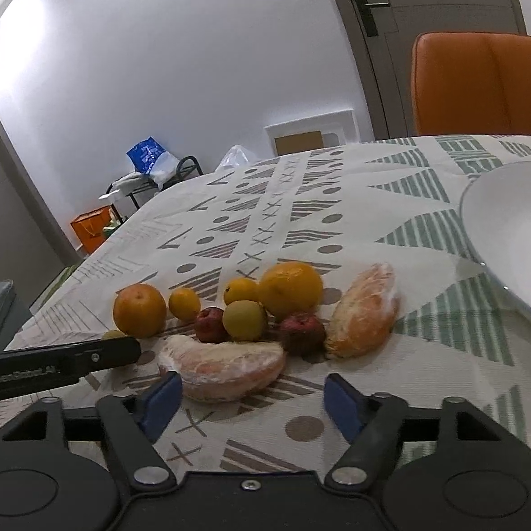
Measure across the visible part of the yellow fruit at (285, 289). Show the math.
Real size ≈ 3.9 cm
Edges: (258, 296), (322, 281)
Apparent size = √((322 − 258)² + (296 − 281)²) = 66 px
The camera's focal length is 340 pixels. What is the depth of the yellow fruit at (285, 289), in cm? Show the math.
Distance from the camera = focal length × real size / apparent size = 340 × 3.9 / 66 = 20.1 cm
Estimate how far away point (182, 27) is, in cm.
127.9
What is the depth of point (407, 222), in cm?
24.0
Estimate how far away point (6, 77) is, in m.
1.64
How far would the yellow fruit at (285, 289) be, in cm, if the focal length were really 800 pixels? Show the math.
Distance from the camera = focal length × real size / apparent size = 800 × 3.9 / 66 = 47.3 cm
